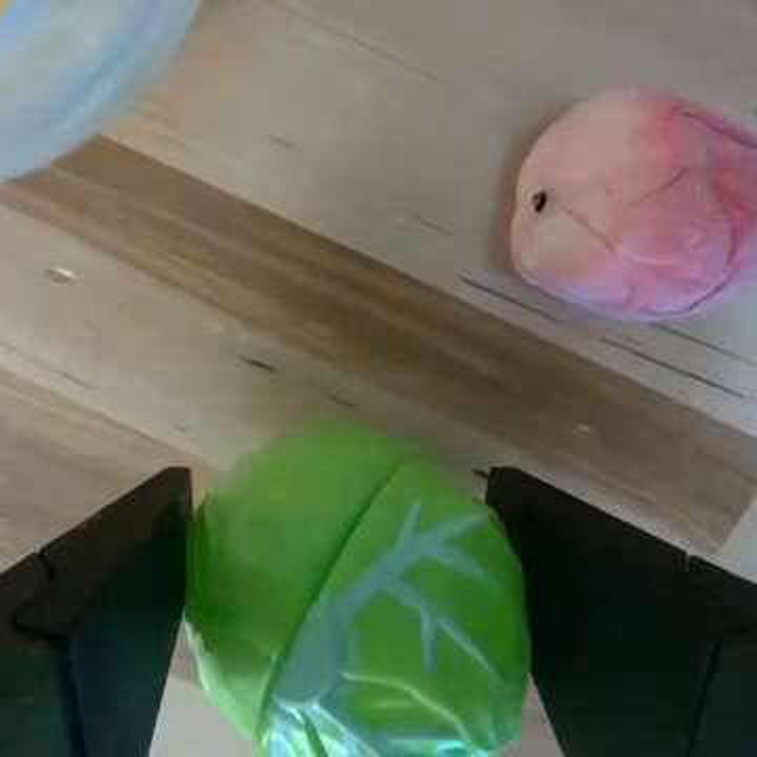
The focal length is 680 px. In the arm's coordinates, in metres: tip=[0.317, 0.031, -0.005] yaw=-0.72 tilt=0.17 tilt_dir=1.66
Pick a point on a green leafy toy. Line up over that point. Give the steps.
Green leafy toy: pixel (358, 629)
Spot straight below the gripper: (354, 503)
Offset right in the picture ≈ 0.003 m
Offset up in the picture ≈ -0.003 m
Picture right, in the arm's axes = (cos(yaw), sin(yaw)) = (cos(-0.72), sin(-0.72)) = (0.752, -0.659)
Picture up, in the arm's axes = (-sin(yaw), cos(yaw)) = (0.659, 0.752)
Move = offset right × picture right + offset up × picture up = 0.003 × (0.752, -0.659) + (-0.003) × (0.659, 0.752) = (0.000, -0.004) m
Target = tip + move = (0.317, 0.031) + (0.000, -0.004) = (0.317, 0.027) m
Length of the move = √(0.000² + (-0.004)²) = 0.004 m
Lined up to begin with (within 0.02 m)? 0.004 < 0.02, so yes
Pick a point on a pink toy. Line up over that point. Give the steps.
Pink toy: pixel (648, 230)
Spot straight below the gripper: (354, 503)
Offset right in the picture ≈ 0.035 m
Offset up in the picture ≈ 0.043 m
Picture right, in the arm's axes = (cos(yaw), sin(yaw)) = (cos(-0.72), sin(-0.72)) = (0.752, -0.659)
Picture up, in the arm's axes = (-sin(yaw), cos(yaw)) = (0.659, 0.752)
Move = offset right × picture right + offset up × picture up = 0.035 × (0.752, -0.659) + 0.043 × (0.659, 0.752) = (0.055, 0.009) m
Target = tip + move = (0.317, 0.031) + (0.055, 0.009) = (0.372, 0.040) m
Length of the move = √(0.055² + 0.009²) = 0.056 m
Lined up to begin with (within 0.02 m)? 0.056 ≥ 0.02, so no
